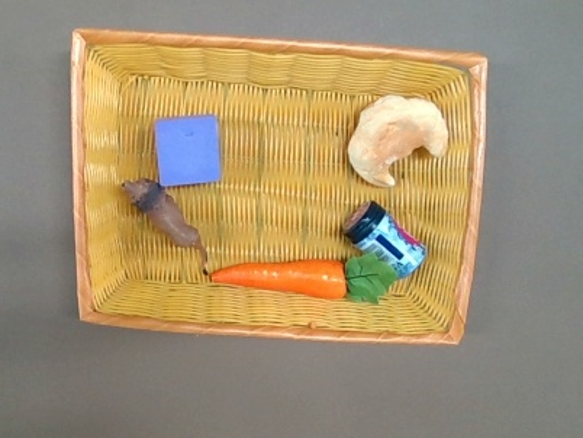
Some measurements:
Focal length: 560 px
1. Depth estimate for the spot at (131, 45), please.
0.523m
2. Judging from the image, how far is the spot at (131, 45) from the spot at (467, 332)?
0.469m
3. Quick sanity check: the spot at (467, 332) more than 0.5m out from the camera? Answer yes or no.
yes
